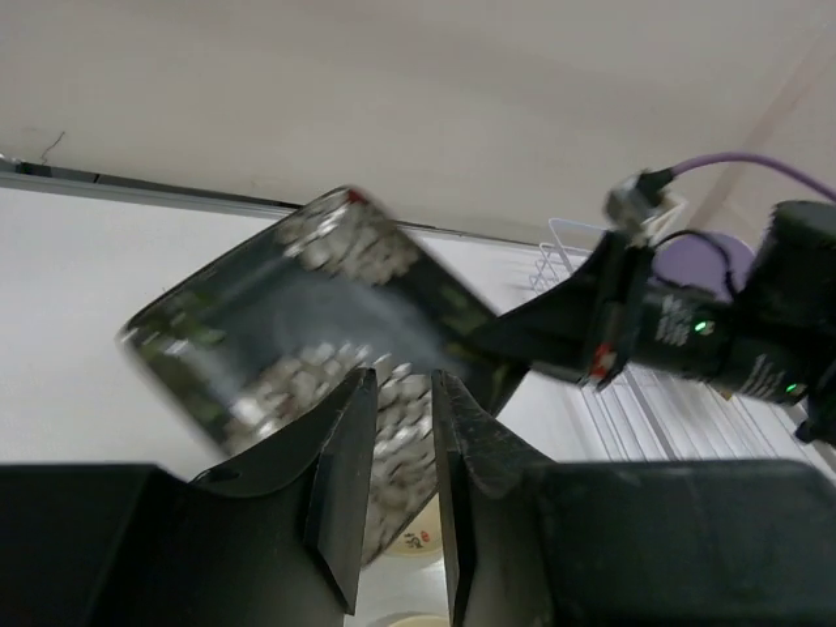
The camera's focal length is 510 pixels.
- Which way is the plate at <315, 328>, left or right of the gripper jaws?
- Left
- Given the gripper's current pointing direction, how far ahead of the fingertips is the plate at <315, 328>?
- 104 mm
